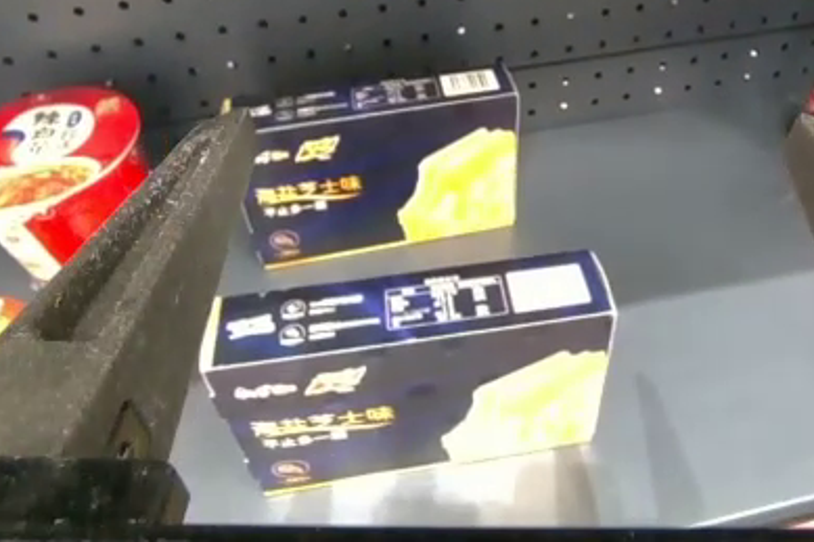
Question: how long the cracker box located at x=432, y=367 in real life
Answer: Around 0.155 meters.

